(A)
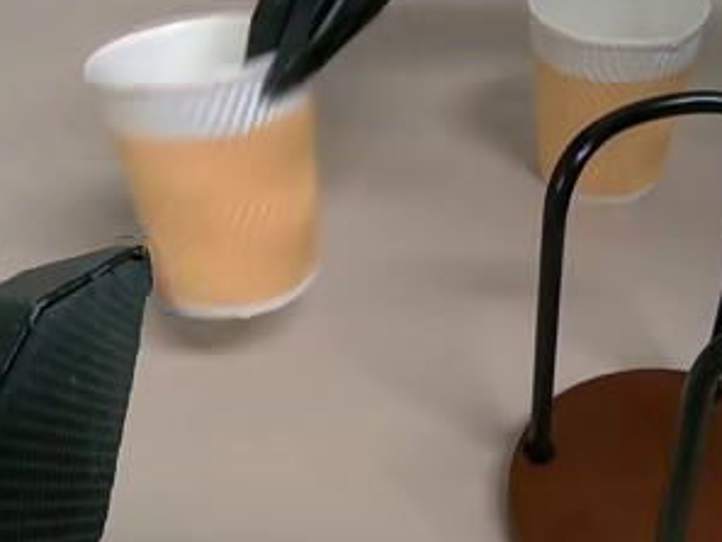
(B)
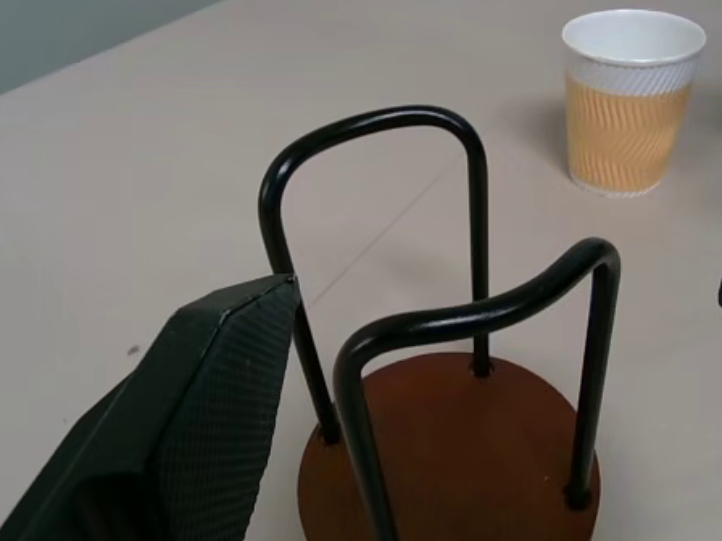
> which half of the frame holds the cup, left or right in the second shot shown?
right
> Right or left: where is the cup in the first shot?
left
